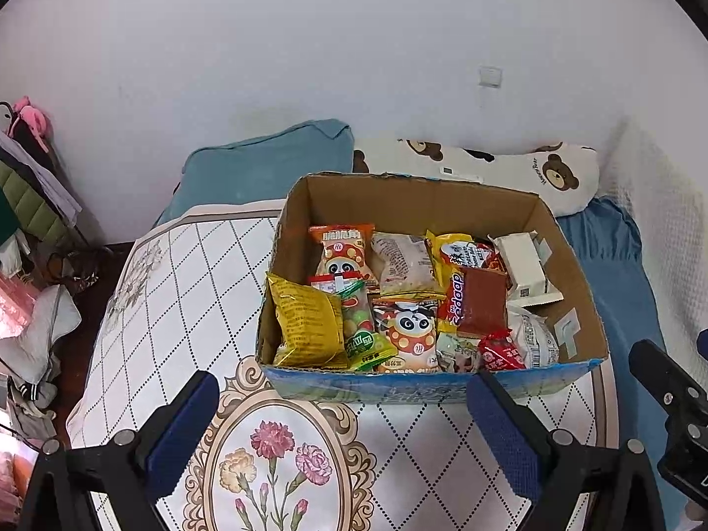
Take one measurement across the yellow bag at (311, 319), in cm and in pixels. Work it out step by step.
Real size ≈ 5.6 cm
Edges: (278, 322), (341, 318)
Size in pixels = √((341 - 278)² + (322 - 318)²) = 63 px
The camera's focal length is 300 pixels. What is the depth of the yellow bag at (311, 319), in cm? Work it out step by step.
Distance from the camera = focal length × real size / size in pixels = 300 × 5.6 / 63 = 26.7 cm
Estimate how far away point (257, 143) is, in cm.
110.3
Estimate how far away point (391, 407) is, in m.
0.306
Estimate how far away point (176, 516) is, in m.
0.235
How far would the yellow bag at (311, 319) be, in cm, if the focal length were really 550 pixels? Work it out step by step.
Distance from the camera = focal length × real size / size in pixels = 550 × 5.6 / 63 = 48.9 cm
